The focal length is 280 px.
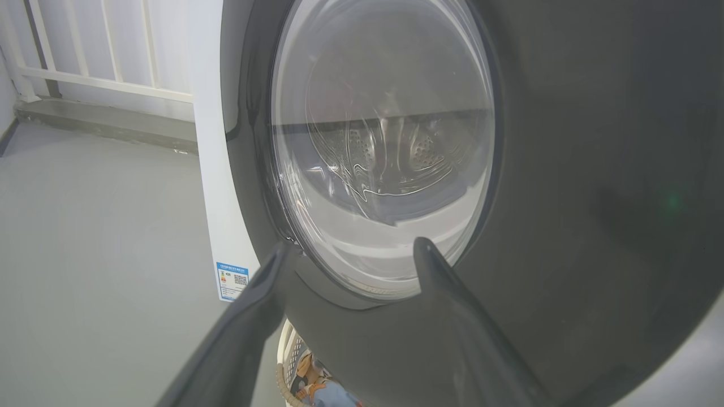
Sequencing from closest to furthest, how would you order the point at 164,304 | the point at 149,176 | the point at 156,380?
the point at 156,380 < the point at 164,304 < the point at 149,176

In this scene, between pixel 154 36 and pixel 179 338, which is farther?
pixel 154 36

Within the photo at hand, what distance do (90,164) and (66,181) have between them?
0.159 metres

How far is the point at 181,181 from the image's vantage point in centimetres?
110.3

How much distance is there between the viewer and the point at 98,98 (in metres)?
1.358

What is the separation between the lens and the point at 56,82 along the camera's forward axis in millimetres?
1327

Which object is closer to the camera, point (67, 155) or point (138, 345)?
point (138, 345)

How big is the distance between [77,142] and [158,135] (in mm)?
353

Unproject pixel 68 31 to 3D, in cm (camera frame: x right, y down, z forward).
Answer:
(-129.7, -82.4, 114.1)

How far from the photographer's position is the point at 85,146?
1209 millimetres

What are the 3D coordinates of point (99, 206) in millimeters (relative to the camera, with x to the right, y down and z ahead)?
(-850, -37, 878)

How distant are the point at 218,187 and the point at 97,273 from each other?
0.473 m

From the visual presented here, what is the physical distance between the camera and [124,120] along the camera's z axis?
1.335 meters

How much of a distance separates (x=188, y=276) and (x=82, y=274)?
239 mm

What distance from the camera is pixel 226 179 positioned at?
470mm

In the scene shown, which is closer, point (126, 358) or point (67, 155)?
point (126, 358)

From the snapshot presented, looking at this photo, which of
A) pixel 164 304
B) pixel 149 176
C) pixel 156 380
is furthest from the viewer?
pixel 149 176

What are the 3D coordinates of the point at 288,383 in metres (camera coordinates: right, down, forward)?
(-0.115, 0.262, 0.435)

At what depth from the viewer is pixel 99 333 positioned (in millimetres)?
538

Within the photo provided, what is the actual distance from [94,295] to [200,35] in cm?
62.1

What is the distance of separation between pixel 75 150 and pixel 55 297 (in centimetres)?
94.0

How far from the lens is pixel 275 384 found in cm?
51.2

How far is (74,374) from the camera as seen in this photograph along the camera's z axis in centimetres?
46.5
